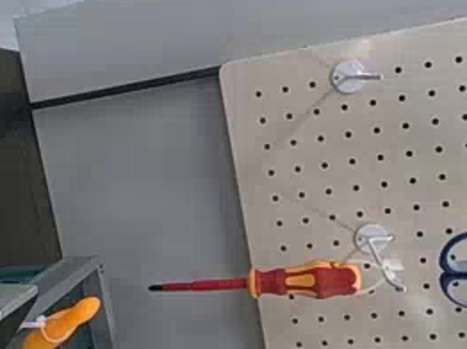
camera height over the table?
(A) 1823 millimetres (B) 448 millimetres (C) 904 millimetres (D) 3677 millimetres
(B)
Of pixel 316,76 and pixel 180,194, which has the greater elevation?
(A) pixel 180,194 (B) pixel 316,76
(B)
